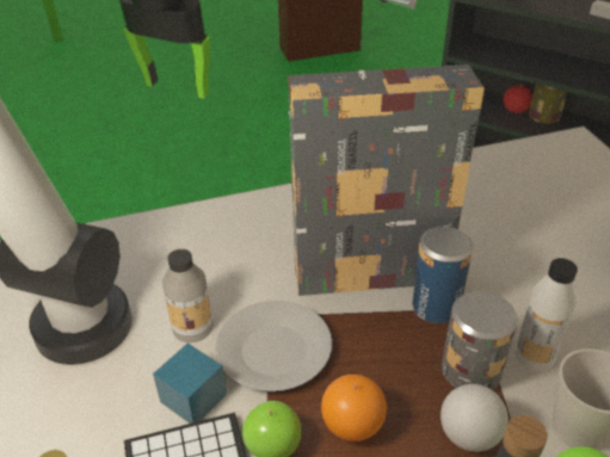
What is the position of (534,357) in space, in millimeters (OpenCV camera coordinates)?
(282, 159, 826)

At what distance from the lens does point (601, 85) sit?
1.780 metres

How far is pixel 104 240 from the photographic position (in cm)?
80.8

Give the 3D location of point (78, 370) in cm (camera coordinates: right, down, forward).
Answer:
(-28.9, 18.1, 84.9)

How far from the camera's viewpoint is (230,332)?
2.876 feet

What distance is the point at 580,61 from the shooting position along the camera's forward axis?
1.884 meters

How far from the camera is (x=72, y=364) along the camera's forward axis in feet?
2.791

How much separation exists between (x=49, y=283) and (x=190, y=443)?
0.806 feet

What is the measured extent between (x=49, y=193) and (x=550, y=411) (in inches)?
24.60

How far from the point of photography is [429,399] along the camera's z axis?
810 mm

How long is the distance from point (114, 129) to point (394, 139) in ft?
6.837

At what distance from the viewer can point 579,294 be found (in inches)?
36.98

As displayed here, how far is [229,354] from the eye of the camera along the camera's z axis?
85.0 cm

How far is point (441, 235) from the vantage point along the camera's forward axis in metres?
0.852

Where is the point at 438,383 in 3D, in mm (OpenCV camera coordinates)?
(165, 192, 827)
